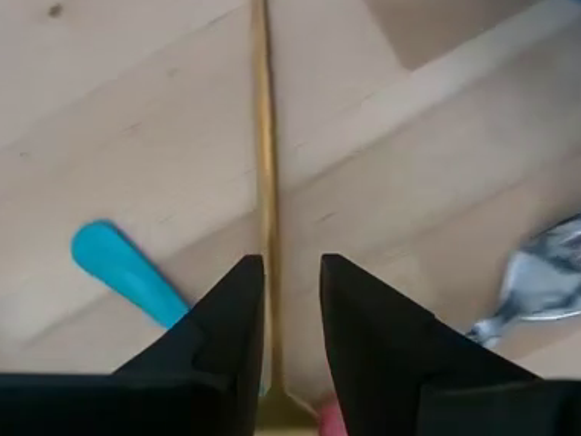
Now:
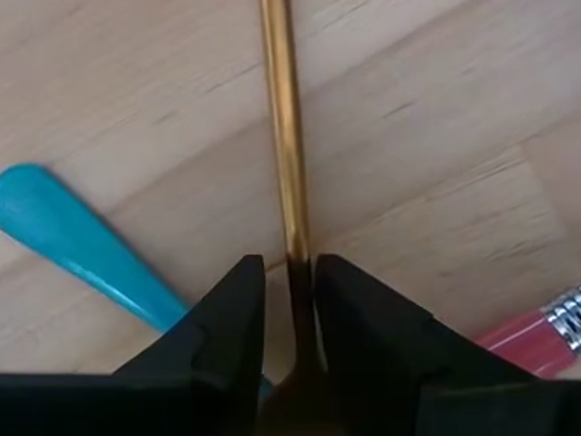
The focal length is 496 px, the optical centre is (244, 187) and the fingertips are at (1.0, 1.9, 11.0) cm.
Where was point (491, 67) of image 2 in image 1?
[398, 180]
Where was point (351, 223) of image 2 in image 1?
[302, 291]
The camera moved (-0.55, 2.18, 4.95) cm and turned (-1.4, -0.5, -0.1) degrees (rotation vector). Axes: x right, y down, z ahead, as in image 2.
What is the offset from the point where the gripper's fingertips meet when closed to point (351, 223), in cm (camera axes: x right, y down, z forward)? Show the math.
Same point in image 1: (302, 291)
Lens distortion: small
Corrected for the turn = (302, 291) rotated by (1.4, 0.5, 0.1) degrees = (306, 279)
Shift in y = 279 - 223 = 56 px
Pixels from centre = 279 - 187 = 92 px
Depth = (focal length · move down - pixels from centre · move ahead) / shift = (496 · 2.18 - 92 · 4.95) / 56 = (1081.28 - 455.4) / 56 = 625.88 / 56 = 11.2 cm
Right of the camera = (x - centre x) · depth / focal length = (351 - 244) · 11.2 / 496 = 2.4 cm
Down from the camera = (y - centre y) · depth / focal length = (223 - 187) · 11.2 / 496 = 0.8 cm
From the fingertips = (right, down, depth) - fingertips = (2.4, 0.8, 11.2) - (1.0, 1.9, 11.0) = (1.4, -1.1, 0.2) cm
Between the fingers? maybe
